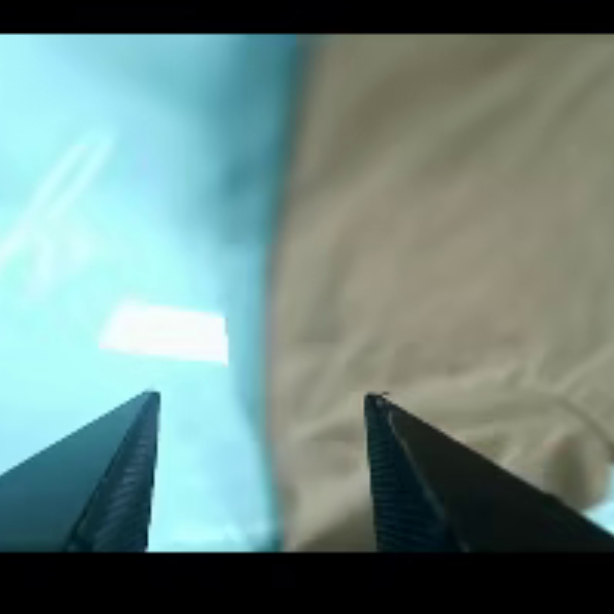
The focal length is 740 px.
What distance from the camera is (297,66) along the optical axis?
7.83 inches

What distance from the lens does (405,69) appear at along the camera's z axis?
0.207m

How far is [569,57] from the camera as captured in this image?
23.1 centimetres

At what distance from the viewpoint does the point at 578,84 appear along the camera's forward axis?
240 mm

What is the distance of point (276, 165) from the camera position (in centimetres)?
21.6

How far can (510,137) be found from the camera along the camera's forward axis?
24.1cm

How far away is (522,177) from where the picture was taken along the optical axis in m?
0.255

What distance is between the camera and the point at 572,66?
234 millimetres

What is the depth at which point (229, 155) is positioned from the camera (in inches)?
8.15
